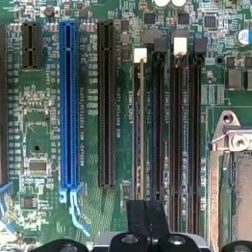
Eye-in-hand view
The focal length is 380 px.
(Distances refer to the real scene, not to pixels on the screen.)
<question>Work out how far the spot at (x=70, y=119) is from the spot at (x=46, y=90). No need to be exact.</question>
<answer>My estimate is 0.02m.</answer>
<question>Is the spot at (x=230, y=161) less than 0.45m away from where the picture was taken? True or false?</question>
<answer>True.</answer>
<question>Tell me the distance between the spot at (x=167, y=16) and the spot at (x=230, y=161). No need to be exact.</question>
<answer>The distance is about 0.09m.</answer>
